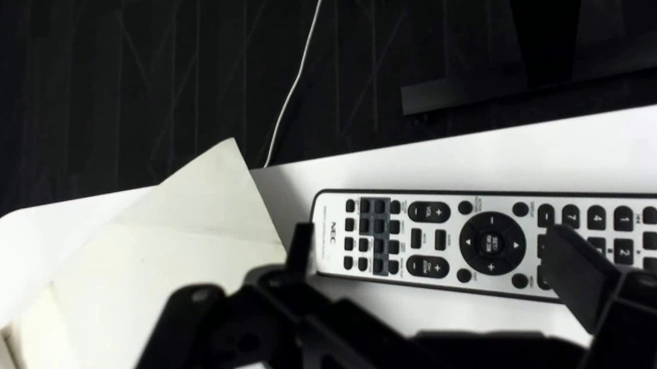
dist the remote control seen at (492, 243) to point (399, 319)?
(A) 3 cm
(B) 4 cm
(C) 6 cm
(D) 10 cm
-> (C)
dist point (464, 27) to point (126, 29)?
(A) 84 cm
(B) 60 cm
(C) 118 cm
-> (C)
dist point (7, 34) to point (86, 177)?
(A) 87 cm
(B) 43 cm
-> (A)
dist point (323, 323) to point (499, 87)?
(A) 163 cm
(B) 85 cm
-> (B)
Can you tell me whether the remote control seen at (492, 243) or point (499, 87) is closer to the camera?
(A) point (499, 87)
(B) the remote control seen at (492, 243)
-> (B)
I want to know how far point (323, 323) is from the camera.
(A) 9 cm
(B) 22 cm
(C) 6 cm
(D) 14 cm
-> (A)
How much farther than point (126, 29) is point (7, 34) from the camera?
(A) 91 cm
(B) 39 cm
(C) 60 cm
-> (B)
